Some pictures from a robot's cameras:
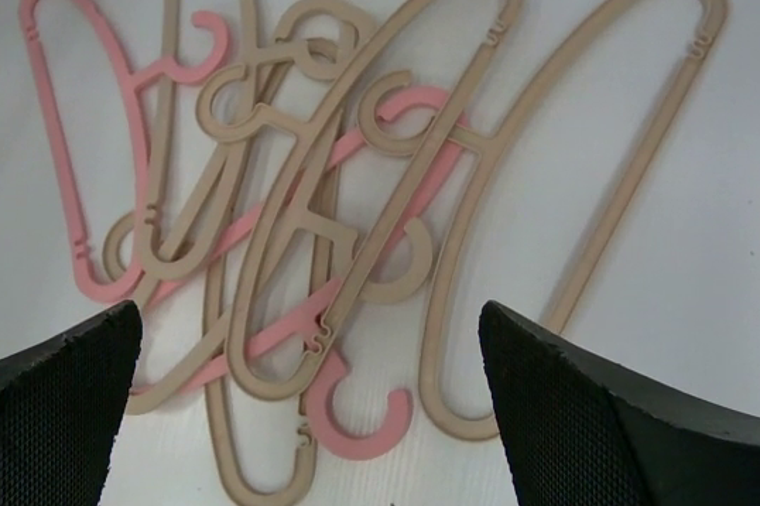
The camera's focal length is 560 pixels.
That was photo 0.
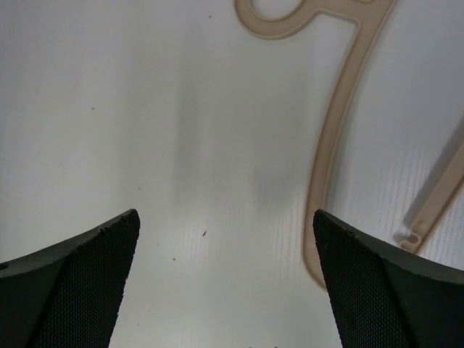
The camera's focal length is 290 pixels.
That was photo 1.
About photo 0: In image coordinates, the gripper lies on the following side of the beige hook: right.
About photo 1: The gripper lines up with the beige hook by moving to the right.
